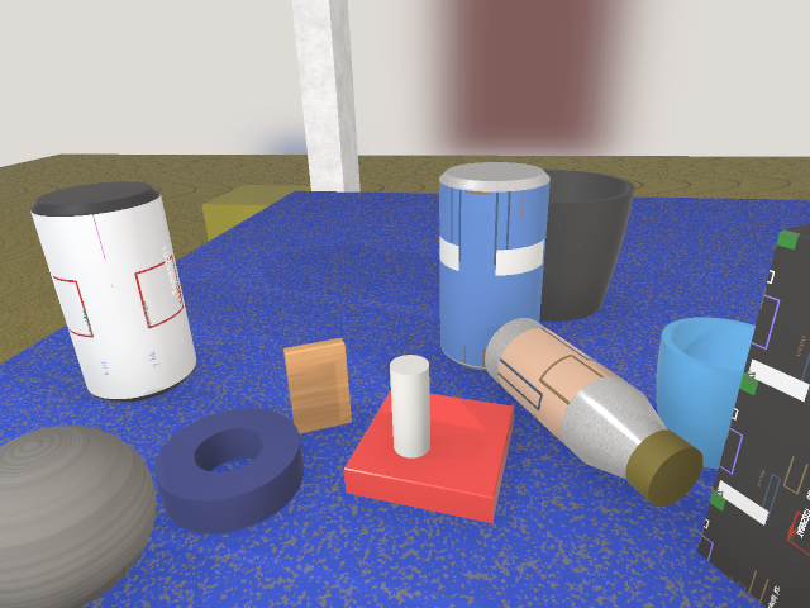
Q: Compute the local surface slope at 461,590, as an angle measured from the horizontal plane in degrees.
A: 0
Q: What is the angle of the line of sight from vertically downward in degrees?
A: 66
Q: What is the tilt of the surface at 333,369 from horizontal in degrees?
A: 90
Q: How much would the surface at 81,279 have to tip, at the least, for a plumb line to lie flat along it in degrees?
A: 0
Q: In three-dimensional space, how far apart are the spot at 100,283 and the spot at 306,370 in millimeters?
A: 124
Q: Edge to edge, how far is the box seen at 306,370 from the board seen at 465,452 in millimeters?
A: 18
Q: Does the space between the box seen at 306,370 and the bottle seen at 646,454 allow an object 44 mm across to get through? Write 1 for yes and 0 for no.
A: 1
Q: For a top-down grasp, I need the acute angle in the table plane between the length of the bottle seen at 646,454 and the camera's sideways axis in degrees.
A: 67
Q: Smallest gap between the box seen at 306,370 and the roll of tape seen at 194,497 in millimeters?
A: 8
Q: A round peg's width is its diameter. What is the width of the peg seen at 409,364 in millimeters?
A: 18
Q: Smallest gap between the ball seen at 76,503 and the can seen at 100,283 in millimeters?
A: 93
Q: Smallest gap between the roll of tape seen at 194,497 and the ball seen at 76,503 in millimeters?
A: 7
